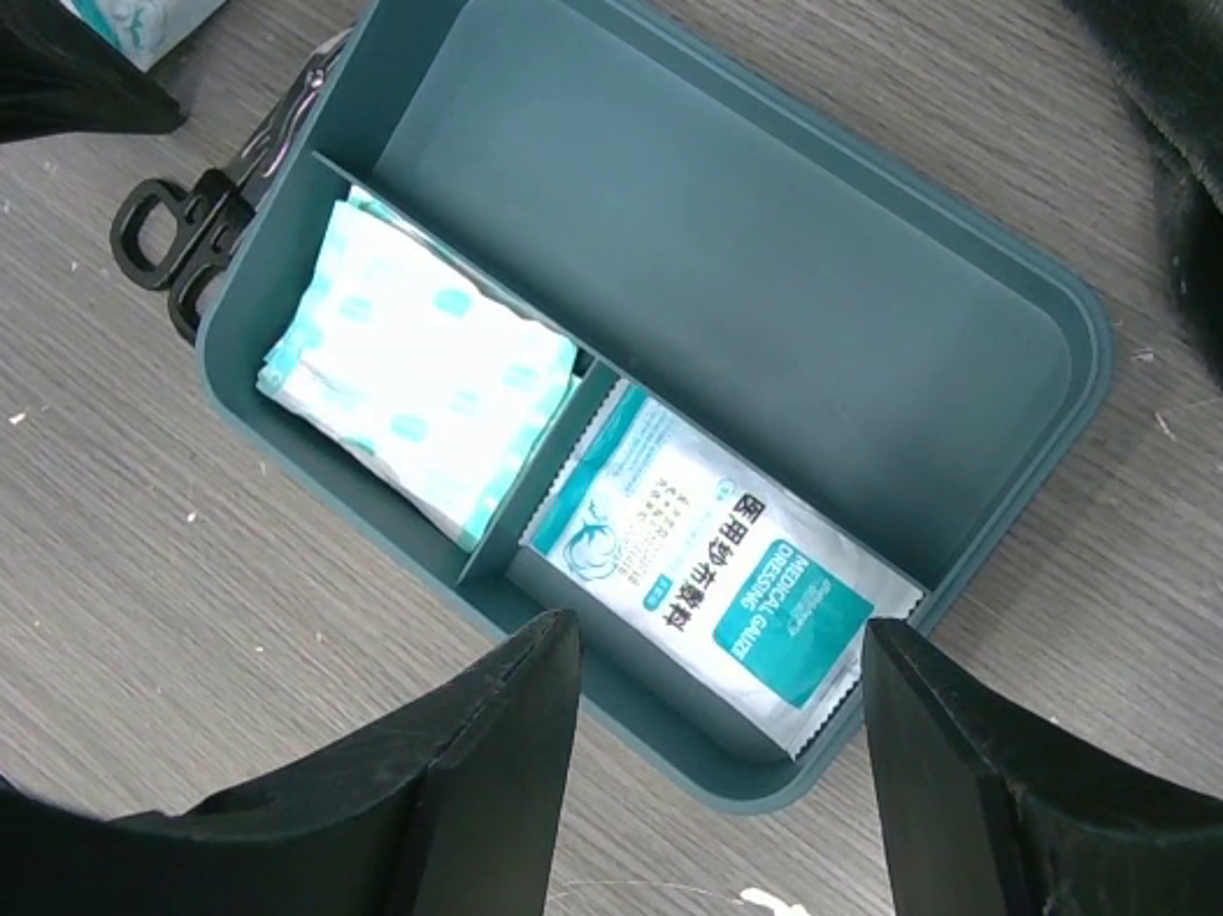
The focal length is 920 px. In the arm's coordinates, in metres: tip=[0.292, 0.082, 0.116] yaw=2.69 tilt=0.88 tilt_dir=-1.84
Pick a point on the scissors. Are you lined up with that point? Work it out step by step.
Scissors: pixel (215, 212)
Spot straight below the gripper: (798, 590)
Offset right in the picture ≈ -0.184 m
Offset up in the picture ≈ 0.114 m
Picture right, in the arm's axes = (cos(yaw), sin(yaw)) = (cos(2.69), sin(2.69)) = (-0.900, 0.436)
Picture up, in the arm's axes = (-sin(yaw), cos(yaw)) = (-0.436, -0.900)
Move = offset right * picture right + offset up * picture up = -0.184 * (-0.900, 0.436) + 0.114 * (-0.436, -0.900) = (0.116, -0.183) m
Target = tip + move = (0.292, 0.082) + (0.116, -0.183) = (0.408, -0.101) m
Distance to move = sqrt(0.116^2 + (-0.183)^2) = 0.217 m
Lined up (within 0.02 m)? 0.217 >= 0.02, so no
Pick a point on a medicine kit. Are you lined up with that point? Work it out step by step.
Medicine kit: pixel (782, 312)
Spot straight below the gripper: (798, 590)
Offset right in the picture ≈ -0.005 m
Offset up in the picture ≈ 0.074 m
Picture right, in the arm's axes = (cos(yaw), sin(yaw)) = (cos(2.69), sin(2.69)) = (-0.900, 0.436)
Picture up, in the arm's axes = (-sin(yaw), cos(yaw)) = (-0.436, -0.900)
Move = offset right * picture right + offset up * picture up = -0.005 * (-0.900, 0.436) + 0.074 * (-0.436, -0.900) = (-0.028, -0.069) m
Target = tip + move = (0.292, 0.082) + (-0.028, -0.069) = (0.264, 0.013) m
Distance to move = sqrt((-0.028)^2 + (-0.069)^2) = 0.074 m
Lined up (within 0.02 m)? 0.074 >= 0.02, so no
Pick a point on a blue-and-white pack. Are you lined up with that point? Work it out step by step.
Blue-and-white pack: pixel (731, 575)
Spot straight below the gripper: (798, 590)
Offset right in the picture ≈ -0.018 m
Offset up in the picture ≈ 0.003 m
Picture right, in the arm's axes = (cos(yaw), sin(yaw)) = (cos(2.69), sin(2.69)) = (-0.900, 0.436)
Picture up, in the arm's axes = (-sin(yaw), cos(yaw)) = (-0.436, -0.900)
Move = offset right * picture right + offset up * picture up = -0.018 * (-0.900, 0.436) + 0.003 * (-0.436, -0.900) = (0.015, -0.011) m
Target = tip + move = (0.292, 0.082) + (0.015, -0.011) = (0.307, 0.071) m
Distance to move = sqrt(0.015^2 + (-0.011)^2) = 0.019 m
Lined up (within 0.02 m)? 0.019 < 0.02, so yes
